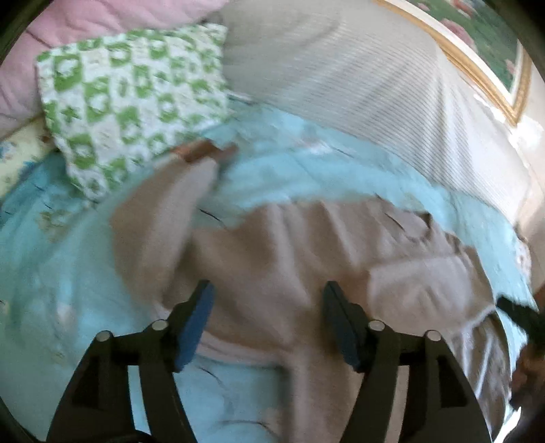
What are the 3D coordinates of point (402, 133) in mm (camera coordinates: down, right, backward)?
(-225, 320, -389)

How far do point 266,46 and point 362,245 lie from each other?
437mm

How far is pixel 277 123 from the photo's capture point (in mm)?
414

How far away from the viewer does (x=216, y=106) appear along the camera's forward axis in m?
0.340

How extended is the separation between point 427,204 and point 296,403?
489 mm

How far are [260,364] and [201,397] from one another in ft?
0.195

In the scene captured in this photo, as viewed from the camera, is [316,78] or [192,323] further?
[316,78]

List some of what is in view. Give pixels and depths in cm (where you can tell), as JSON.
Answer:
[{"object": "beige small garment", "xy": [279, 252], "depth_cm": 21.3}, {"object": "light blue floral bedsheet", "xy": [306, 167], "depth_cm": 34.7}, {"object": "brown cuff", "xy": [201, 151], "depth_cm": 29.8}, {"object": "green-and-white patterned pillow", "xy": [129, 102], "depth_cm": 18.2}, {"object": "sleeve", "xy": [170, 197]}, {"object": "pink quilt", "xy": [85, 20]}]

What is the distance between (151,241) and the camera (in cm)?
19.0

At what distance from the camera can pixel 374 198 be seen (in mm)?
347

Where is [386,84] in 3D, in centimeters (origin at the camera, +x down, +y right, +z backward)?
(-30.7, 25.2, -31.9)

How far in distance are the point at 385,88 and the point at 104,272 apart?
569 mm

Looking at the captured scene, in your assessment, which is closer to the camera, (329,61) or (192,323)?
(192,323)

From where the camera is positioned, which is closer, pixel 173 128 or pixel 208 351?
pixel 208 351

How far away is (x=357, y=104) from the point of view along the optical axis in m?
0.366

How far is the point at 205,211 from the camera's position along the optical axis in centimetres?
25.2

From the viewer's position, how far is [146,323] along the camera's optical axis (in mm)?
149

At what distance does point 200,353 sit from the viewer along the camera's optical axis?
0.146 m
